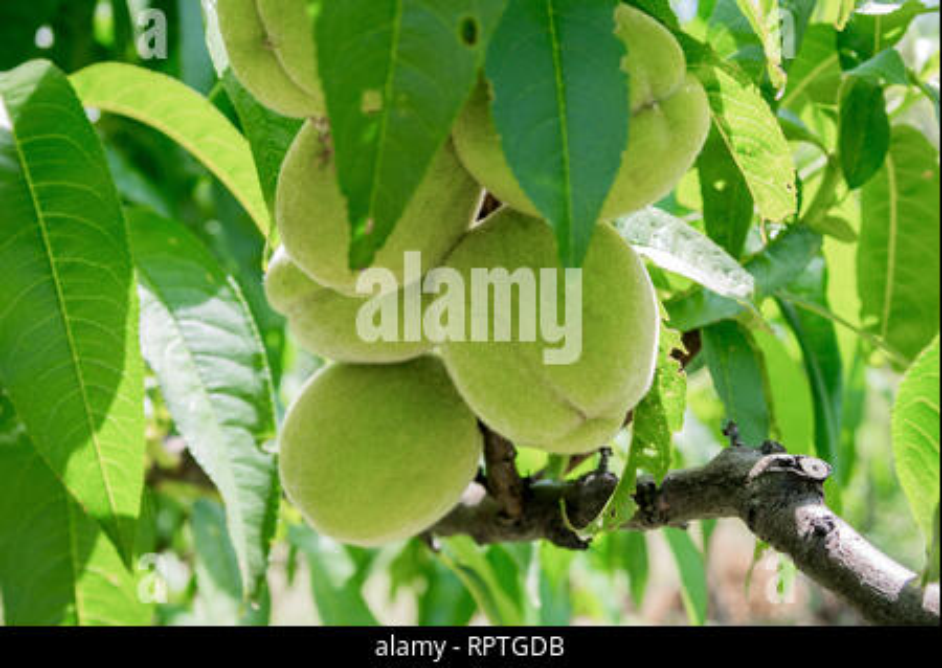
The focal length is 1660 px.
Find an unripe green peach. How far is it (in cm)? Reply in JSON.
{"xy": [524, 363], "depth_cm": 33.8}
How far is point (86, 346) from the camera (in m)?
0.38
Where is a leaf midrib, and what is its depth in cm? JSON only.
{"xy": [65, 325], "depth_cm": 37.8}
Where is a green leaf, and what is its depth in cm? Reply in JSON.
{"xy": [212, 377], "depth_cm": 42.3}
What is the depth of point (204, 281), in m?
0.45
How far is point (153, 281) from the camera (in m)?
0.45
